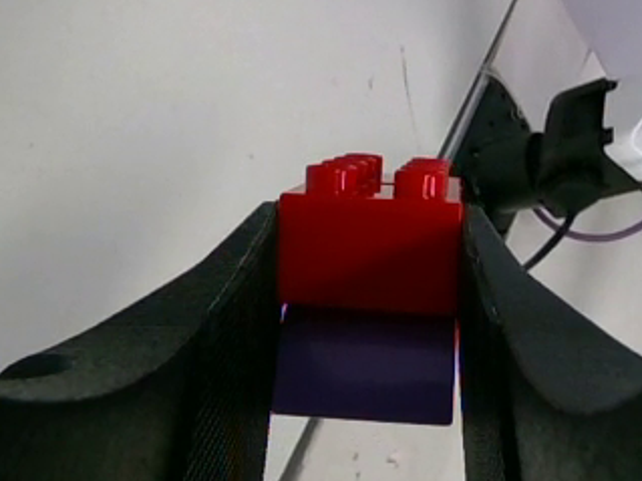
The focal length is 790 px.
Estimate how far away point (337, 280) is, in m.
0.131
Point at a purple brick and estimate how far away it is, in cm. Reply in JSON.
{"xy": [353, 365], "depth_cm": 12.9}
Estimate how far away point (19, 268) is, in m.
0.373
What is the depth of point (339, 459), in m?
0.500
